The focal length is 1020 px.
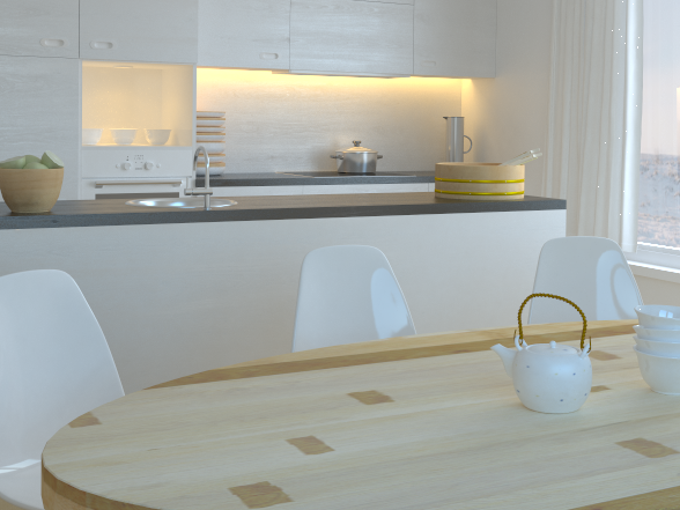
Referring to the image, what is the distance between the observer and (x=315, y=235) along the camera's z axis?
367 cm

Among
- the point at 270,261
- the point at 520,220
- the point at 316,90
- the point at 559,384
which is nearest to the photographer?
the point at 559,384

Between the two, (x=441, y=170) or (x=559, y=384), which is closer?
(x=559, y=384)

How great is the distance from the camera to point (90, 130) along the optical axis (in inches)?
209

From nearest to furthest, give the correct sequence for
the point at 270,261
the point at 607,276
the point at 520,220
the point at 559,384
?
the point at 559,384 < the point at 607,276 < the point at 270,261 < the point at 520,220

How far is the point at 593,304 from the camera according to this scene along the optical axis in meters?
3.23

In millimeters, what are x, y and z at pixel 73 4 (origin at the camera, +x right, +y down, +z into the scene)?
(-1295, -1218, 4944)

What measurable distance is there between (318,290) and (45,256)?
94 cm

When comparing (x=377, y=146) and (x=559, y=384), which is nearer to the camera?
(x=559, y=384)

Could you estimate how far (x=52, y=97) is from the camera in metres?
4.96

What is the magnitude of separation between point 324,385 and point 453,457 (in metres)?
0.49

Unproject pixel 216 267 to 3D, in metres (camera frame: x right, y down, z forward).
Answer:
(-0.42, 0.04, 3.52)

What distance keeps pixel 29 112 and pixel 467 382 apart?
3440 mm

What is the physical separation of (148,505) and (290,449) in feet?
0.99

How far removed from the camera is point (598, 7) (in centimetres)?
528

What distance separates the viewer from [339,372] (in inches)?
86.0

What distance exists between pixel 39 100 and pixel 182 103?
788 millimetres

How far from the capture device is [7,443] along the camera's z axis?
2291 millimetres

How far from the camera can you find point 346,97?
248 inches

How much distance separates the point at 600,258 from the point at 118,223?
1.56 meters

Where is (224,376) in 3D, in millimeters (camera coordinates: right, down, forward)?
(-235, 247, 2155)

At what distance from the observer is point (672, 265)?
16.8 feet
